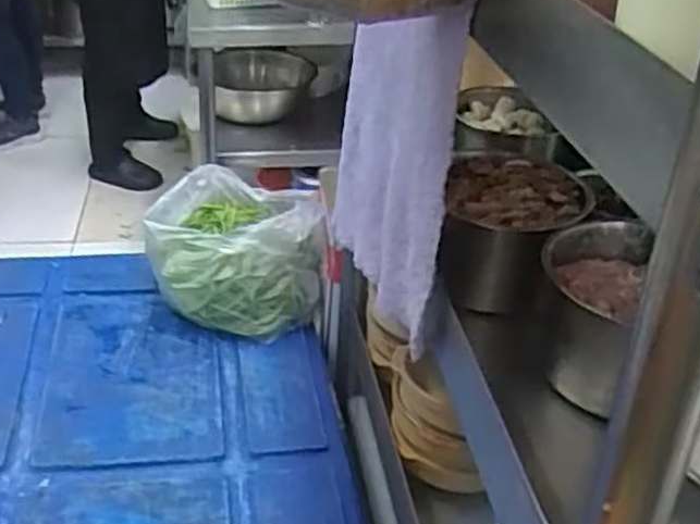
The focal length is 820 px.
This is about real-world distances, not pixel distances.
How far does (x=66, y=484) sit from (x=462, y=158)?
643mm

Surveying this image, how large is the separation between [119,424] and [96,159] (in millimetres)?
1798

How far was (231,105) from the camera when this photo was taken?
199.9 centimetres

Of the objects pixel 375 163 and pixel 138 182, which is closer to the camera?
pixel 375 163

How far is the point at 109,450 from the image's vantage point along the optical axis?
3.599 feet

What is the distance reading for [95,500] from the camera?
1029mm

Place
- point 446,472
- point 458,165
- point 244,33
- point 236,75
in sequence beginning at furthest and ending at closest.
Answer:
point 236,75 → point 244,33 → point 446,472 → point 458,165

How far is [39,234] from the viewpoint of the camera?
8.732ft

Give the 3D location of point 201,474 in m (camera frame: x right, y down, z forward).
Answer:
(-0.195, 0.276, 1.079)

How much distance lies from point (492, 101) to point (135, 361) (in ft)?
2.11

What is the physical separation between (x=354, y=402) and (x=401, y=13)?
82.6cm

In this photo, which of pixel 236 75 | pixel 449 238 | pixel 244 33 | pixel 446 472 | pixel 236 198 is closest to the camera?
pixel 449 238

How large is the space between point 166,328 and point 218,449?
26.8cm

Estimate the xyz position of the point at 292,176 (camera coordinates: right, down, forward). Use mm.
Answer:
(-140, -205, 1950)

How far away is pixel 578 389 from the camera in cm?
76.4

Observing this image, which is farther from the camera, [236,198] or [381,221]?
[236,198]

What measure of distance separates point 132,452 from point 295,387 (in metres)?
0.26

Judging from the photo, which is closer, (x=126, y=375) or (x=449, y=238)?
(x=449, y=238)

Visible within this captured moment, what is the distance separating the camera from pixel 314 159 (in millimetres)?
1903

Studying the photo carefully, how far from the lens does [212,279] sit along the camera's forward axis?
49.21 inches

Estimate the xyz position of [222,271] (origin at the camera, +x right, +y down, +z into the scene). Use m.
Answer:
(-0.199, 0.014, 1.263)

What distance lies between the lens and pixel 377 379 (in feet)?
3.96

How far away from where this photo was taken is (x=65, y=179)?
2.75 m
